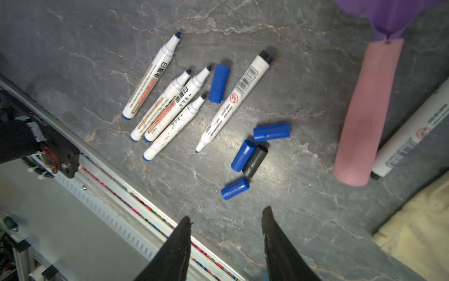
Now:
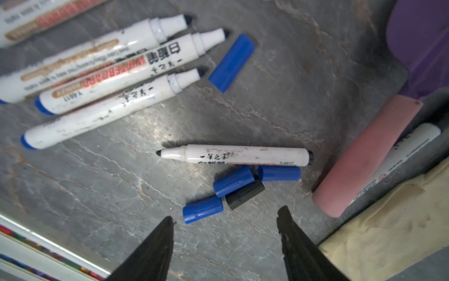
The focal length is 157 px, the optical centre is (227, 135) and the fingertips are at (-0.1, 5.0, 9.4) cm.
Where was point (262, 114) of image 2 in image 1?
[255, 107]
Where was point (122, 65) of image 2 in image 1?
[167, 108]
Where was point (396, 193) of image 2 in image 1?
out of view
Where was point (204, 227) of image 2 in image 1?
[243, 206]
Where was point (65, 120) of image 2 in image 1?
[154, 143]
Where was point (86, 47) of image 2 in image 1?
[153, 106]
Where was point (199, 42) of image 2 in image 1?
[196, 80]
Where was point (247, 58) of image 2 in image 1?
[227, 76]
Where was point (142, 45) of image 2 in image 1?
[172, 95]
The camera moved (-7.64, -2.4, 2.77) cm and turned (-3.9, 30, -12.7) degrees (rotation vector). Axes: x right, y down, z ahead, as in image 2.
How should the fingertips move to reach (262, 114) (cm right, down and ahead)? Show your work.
Same point in image 1: (255, 107)
Lens distortion: small
Without the rotation = (255, 107) rotated by (3.9, -30, 12.7) degrees = (178, 92)
Shift in x = 178 − 262 = -84 px
Pixels from centre = 178 − 227 = -49 px
Depth = (focal length × move right − pixels from centre × move ahead) / shift = (157 × (-7.64) − (-49) × 2.77) / (-84) = (-1199.48 − (-135.73)) / (-84) = -1063.75 / (-84) = 12.7 cm
Right of the camera = (x − centre x) × depth / focal length = (262 − 227) × 12.7 / 157 = 2.8 cm
Down from the camera = (y − centre y) × depth / focal length = (114 − 135) × 12.7 / 157 = -1.7 cm
Offset = (right, down, depth) − fingertips = (2.8, -1.7, 12.7) − (-0.1, 5.0, 9.4) = (2.9, -6.7, 3.3) cm
If I closed now, would that point be between the fingertips? no
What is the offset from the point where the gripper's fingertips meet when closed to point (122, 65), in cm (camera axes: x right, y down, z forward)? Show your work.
Same point in image 1: (167, 108)
Lens distortion: small
Without the rotation = (167, 108) rotated by (3.9, -30, 12.7) degrees = (47, 50)
Shift in x = 47 − 122 = -75 px
Pixels from centre = 47 − 227 = -180 px
Depth = (focal length × move right − pixels from centre × move ahead) / shift = (157 × (-7.64) − (-180) × 2.77) / (-75) = (-1199.48 − (-498.6)) / (-75) = -700.88 / (-75) = 9.3 cm
Right of the camera ≈ -6.3 cm
Down from the camera ≈ -3.9 cm
Offset = (right, down, depth) − fingertips = (-6.3, -3.9, 9.3) − (-0.1, 5.0, 9.4) = (-6.2, -8.9, -0.1) cm
If I closed now, would that point be between the fingertips? no
